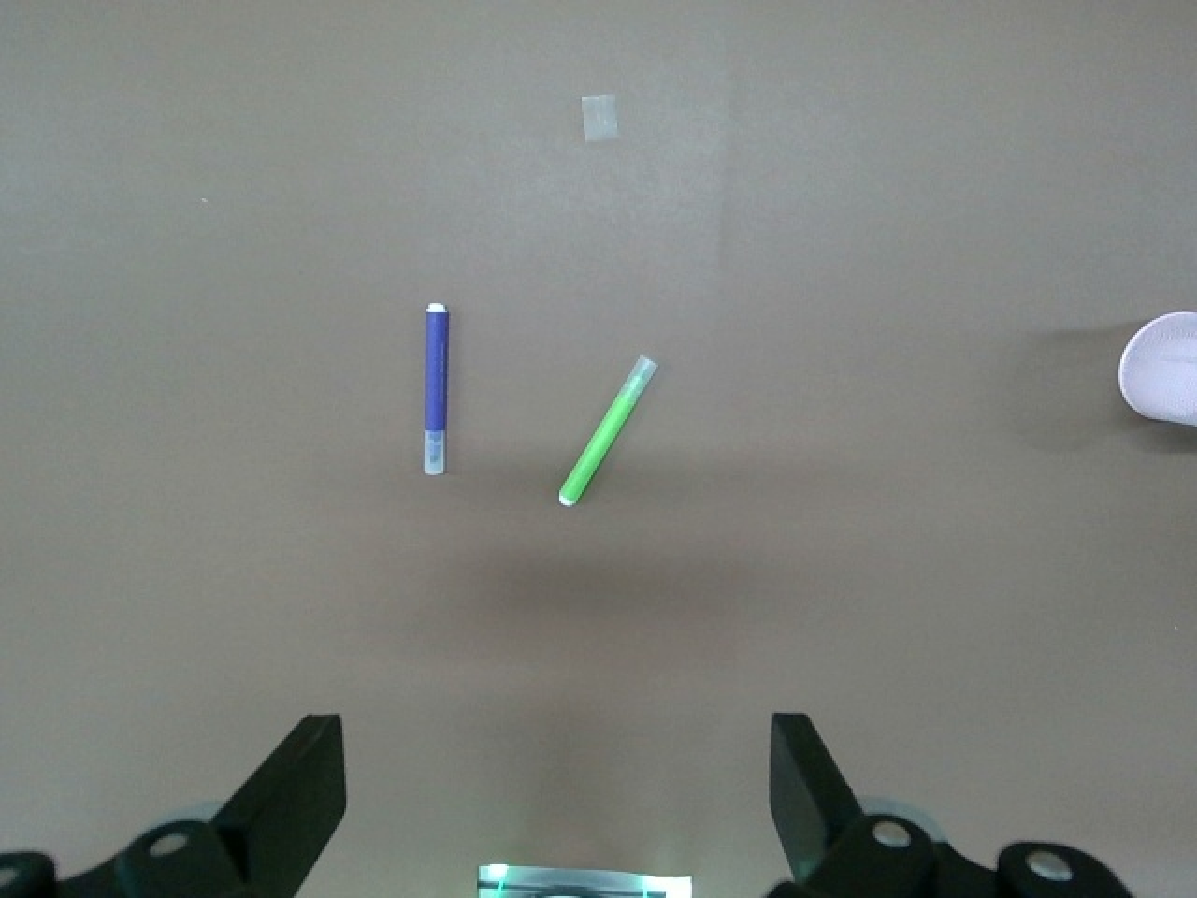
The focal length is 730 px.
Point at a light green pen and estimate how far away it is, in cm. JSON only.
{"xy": [608, 431], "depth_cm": 55.8}
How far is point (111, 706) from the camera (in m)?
0.64
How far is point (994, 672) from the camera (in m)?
0.60
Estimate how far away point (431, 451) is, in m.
0.57
